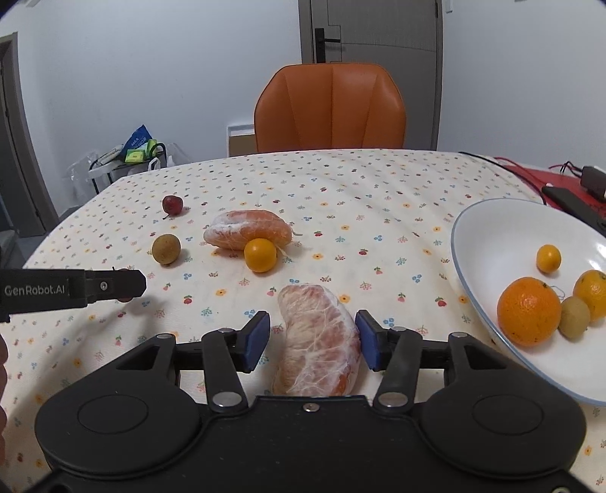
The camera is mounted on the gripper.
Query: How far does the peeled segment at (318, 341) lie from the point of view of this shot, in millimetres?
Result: 120
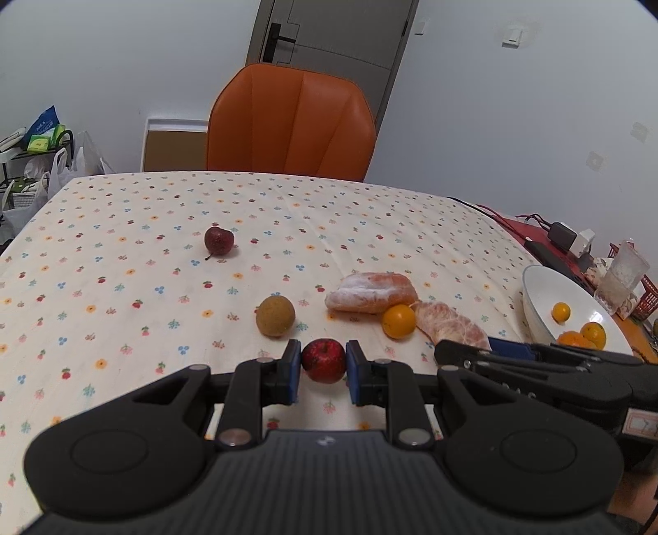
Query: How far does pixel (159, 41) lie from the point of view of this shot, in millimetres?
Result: 1070
